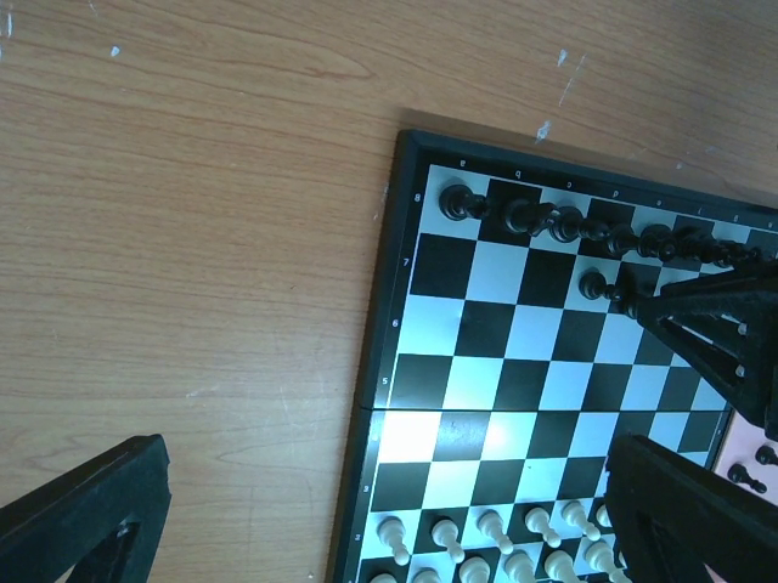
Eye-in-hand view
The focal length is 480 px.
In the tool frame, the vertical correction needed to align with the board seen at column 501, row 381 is 8.8 cm down.
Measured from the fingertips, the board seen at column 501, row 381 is 18.8 cm away.
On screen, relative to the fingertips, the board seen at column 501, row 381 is higher.
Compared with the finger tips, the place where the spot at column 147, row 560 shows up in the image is lower.
